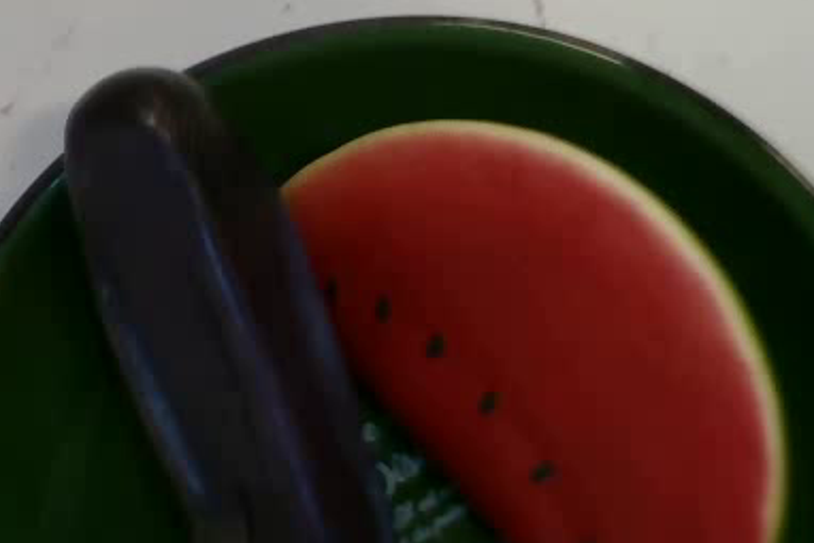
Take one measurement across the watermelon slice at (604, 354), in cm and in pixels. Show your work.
Actual span ≈ 7.6 cm
Edges: (453, 478), (714, 266)
Span in pixels = sqrt((714 - 453)^2 + (478 - 266)^2) = 336 px
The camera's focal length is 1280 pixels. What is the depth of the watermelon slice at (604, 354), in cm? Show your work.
Depth = focal length * actual span / span in pixels = 1280 * 7.6 / 336 = 29.0 cm
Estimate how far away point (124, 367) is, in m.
0.290
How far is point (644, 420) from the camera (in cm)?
26.9
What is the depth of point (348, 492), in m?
0.274
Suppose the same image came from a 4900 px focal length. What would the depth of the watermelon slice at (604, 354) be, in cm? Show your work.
Depth = focal length * actual span / span in pixels = 4900 * 7.6 / 336 = 110.8 cm
